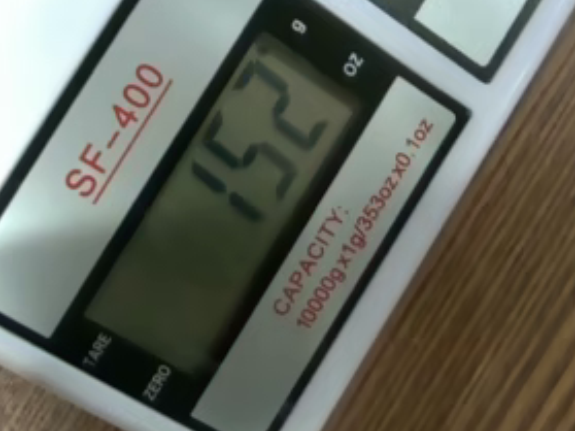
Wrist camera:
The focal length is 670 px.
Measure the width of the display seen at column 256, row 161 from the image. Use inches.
My estimate is 0.8 inches.
